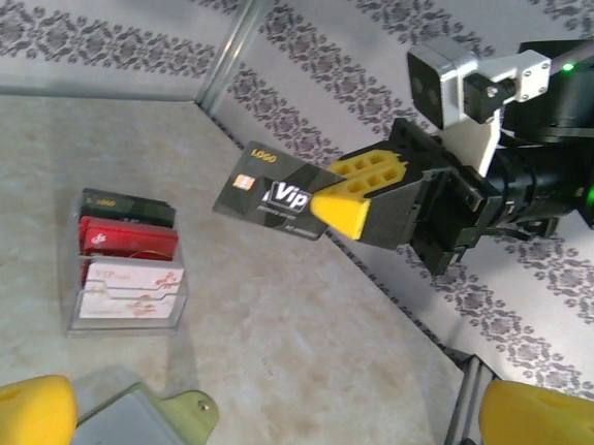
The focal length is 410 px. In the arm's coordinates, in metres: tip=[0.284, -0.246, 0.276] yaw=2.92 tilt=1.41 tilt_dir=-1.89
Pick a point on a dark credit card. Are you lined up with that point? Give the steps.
Dark credit card: pixel (272, 195)
Going straight down, the gripper lands: below the picture
Error right in the picture ~ 0.018 m
Error up in the picture ~ 0.173 m
Picture right, in the arm's axes = (cos(yaw), sin(yaw)) = (cos(2.92), sin(2.92)) = (-0.976, 0.220)
Picture up, in the arm's axes = (-sin(yaw), cos(yaw)) = (-0.220, -0.976)
Move = error right * picture right + error up * picture up = 0.018 * (-0.976, 0.220) + 0.173 * (-0.220, -0.976) = (-0.056, -0.165) m
Target = tip + move = (0.284, -0.246) + (-0.056, -0.165) = (0.228, -0.411) m
Distance to move = sqrt((-0.056)**2 + (-0.165)**2) = 0.174 m
Lined up (within 0.02 m)? 0.174 >= 0.02, so no
